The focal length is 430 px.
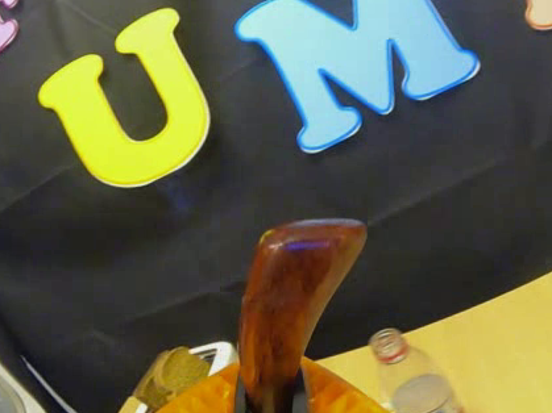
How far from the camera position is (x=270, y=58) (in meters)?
0.705

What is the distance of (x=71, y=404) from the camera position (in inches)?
38.06

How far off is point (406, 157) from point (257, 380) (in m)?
0.664

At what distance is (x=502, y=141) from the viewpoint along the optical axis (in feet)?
2.218

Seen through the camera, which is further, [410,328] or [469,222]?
[410,328]

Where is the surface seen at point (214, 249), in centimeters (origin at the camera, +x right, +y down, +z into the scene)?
(-11.9, 9.5, 81.4)

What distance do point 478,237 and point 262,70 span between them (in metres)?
0.530

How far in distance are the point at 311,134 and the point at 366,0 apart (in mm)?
295

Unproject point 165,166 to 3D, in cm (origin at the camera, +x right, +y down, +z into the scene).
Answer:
(-20.7, -8.4, 77.0)

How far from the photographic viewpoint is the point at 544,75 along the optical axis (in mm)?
620

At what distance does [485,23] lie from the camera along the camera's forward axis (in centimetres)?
61.9

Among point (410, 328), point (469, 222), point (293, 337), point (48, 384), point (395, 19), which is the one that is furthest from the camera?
point (48, 384)

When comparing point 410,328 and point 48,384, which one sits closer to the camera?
point 410,328

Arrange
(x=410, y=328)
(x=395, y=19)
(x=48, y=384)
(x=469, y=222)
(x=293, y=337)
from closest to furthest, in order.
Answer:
(x=293, y=337) < (x=395, y=19) < (x=469, y=222) < (x=410, y=328) < (x=48, y=384)

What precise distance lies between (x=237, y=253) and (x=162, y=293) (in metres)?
0.196

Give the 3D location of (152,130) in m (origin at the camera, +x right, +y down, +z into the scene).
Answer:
(-0.232, -0.160, 0.759)

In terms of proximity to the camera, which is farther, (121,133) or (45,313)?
(45,313)

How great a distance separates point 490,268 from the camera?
2.443ft

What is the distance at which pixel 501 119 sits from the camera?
66.5 centimetres

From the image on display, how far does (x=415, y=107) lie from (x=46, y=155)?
737 mm

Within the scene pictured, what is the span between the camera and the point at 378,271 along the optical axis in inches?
30.82

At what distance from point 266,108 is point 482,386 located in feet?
2.013

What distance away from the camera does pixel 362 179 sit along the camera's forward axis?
741 mm
